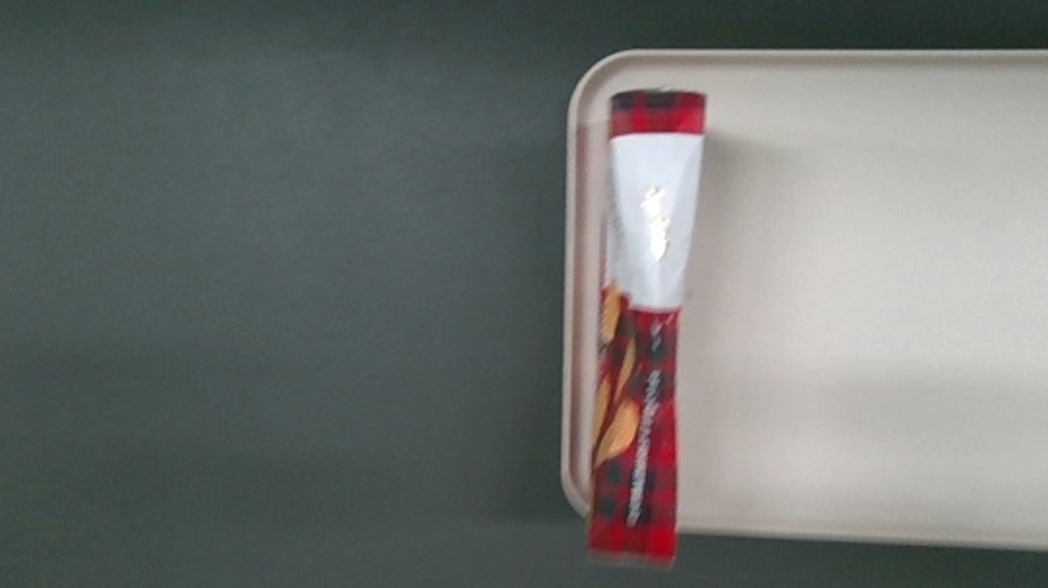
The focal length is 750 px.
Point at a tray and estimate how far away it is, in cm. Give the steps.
Position in the image: (931, 318)
Endpoints: (863, 53), (863, 538)
Span in the image = 538 - 53 = 485 px
Real span ≈ 26.6 cm
Distance from the camera = focal length · real span / span in the image = 750 · 26.6 / 485 = 41.1 cm
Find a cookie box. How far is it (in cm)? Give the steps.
Position in the image: (642, 376)
Endpoints: (629, 558), (658, 94)
Span in the image = √((658 - 629)² + (558 - 94)²) = 465 px
Real span ≈ 20.3 cm
Distance from the camera = focal length · real span / span in the image = 750 · 20.3 / 465 = 32.7 cm
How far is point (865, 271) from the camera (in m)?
0.41
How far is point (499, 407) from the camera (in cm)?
44.4
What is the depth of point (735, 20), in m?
0.39
